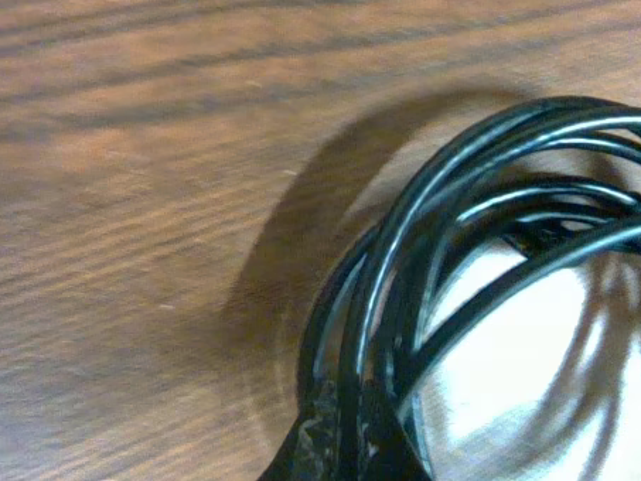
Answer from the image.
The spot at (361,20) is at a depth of twelve centimetres.
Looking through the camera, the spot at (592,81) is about fourteen centimetres away.
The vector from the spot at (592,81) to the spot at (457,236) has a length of seven centimetres.
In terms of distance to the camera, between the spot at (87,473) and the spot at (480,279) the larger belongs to the spot at (480,279).
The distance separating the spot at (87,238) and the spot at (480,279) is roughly ten centimetres.
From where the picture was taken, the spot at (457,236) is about thirteen centimetres away.
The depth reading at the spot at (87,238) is eleven centimetres.
